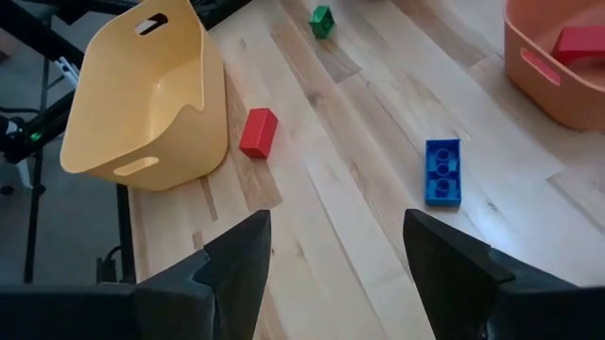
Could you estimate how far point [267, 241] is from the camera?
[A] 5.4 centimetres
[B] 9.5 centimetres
B
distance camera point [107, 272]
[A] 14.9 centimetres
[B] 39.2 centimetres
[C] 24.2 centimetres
B
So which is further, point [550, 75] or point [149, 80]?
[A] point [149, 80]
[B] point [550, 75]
A
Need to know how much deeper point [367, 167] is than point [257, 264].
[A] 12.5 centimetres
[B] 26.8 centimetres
B
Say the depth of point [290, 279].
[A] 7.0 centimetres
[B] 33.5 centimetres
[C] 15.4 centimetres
B
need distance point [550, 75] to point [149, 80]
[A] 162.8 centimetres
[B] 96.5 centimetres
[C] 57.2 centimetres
C
